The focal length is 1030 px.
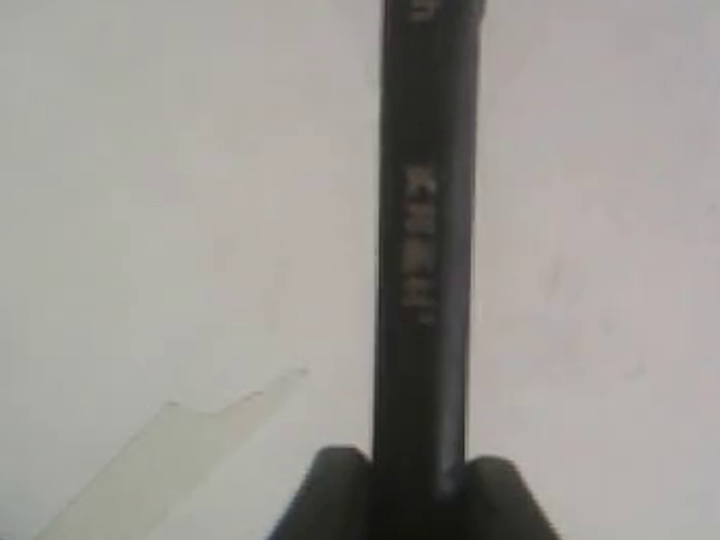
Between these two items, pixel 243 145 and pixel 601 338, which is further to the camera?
pixel 601 338

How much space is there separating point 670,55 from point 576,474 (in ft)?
0.376

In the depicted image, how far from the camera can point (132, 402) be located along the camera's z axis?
0.247m

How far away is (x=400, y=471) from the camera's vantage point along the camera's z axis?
10.1cm

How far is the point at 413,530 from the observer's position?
0.330ft

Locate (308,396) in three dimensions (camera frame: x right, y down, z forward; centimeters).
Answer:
(-1.2, 3.1, 25.2)

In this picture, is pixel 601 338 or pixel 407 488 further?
pixel 601 338

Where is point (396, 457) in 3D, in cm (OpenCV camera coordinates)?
(0.4, 1.9, 10.1)

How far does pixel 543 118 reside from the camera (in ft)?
0.744

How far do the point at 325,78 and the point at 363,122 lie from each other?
12mm

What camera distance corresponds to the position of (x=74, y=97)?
0.214 m

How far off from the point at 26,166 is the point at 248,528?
108 millimetres

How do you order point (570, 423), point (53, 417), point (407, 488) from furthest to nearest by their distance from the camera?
point (570, 423)
point (53, 417)
point (407, 488)

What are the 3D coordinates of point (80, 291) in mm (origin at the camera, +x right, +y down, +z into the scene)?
(-61, 5, 233)

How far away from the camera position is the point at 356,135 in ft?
0.733

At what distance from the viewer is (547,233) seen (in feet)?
0.787

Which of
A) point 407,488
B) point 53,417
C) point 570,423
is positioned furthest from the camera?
point 570,423

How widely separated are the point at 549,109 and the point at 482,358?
0.064 metres

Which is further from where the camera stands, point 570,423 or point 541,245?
point 570,423

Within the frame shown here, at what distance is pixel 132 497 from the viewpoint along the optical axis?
0.849ft

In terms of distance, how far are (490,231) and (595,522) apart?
3.89 inches

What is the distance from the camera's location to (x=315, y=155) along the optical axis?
0.225 m

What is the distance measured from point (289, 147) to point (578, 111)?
0.210 feet
